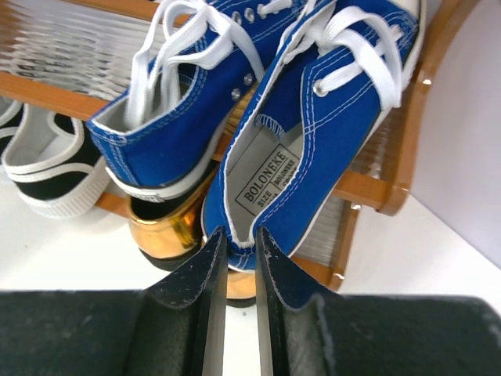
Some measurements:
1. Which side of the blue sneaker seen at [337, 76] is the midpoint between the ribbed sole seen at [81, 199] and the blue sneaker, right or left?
left
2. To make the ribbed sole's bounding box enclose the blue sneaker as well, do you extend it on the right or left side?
right
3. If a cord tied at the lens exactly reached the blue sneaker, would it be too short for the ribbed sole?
yes
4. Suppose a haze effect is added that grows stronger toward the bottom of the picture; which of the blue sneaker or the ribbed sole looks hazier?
the ribbed sole
